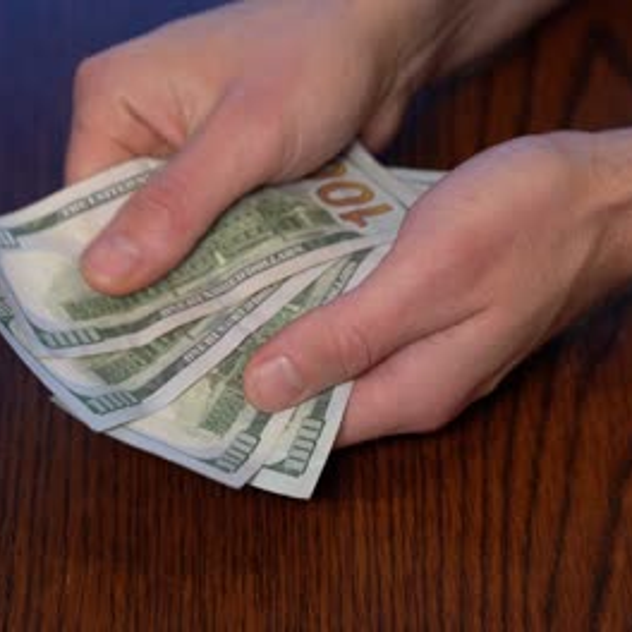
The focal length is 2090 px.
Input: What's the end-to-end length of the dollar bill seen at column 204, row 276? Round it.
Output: 0.14 m end to end.
